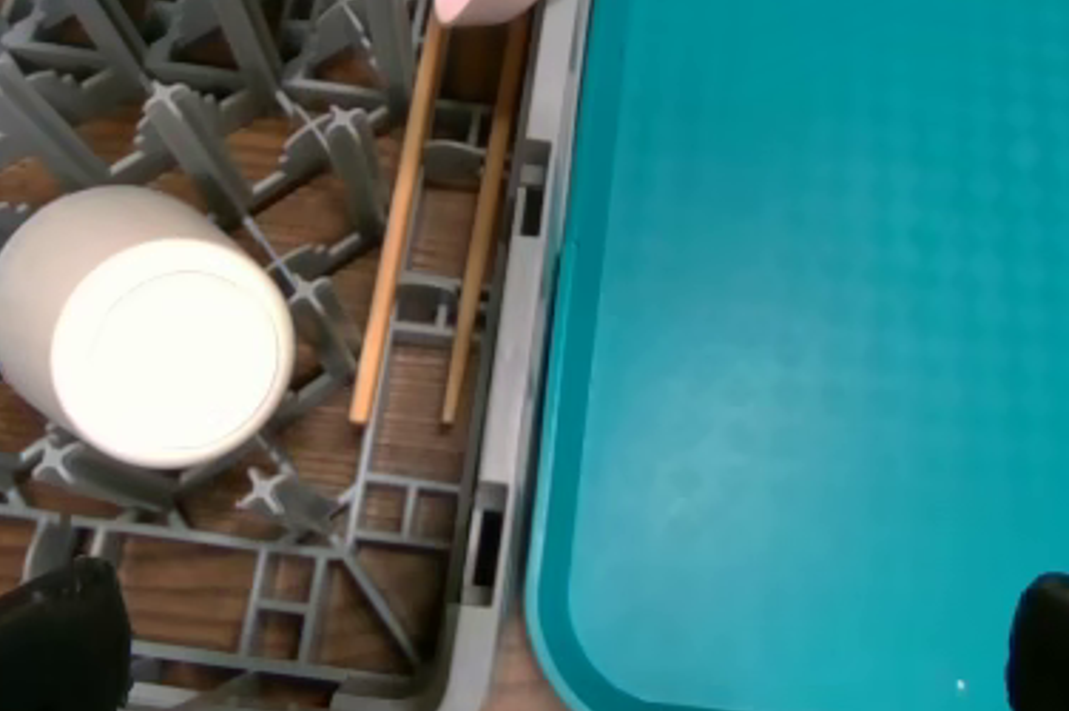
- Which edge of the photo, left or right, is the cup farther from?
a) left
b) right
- b
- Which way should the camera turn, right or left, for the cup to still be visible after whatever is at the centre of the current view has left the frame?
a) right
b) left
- b
